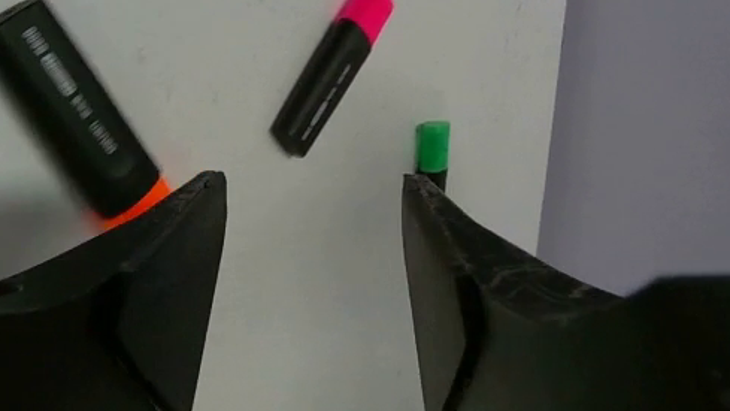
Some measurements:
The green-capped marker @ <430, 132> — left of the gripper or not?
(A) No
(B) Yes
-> A
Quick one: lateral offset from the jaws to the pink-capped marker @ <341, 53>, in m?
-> right by 0.009 m
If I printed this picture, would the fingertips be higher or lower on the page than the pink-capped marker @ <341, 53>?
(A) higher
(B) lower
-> B
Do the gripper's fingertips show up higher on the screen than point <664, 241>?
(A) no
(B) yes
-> B
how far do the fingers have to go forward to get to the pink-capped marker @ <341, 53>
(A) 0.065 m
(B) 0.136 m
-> B
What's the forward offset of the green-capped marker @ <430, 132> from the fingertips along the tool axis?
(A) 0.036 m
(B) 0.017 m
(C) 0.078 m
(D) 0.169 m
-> D
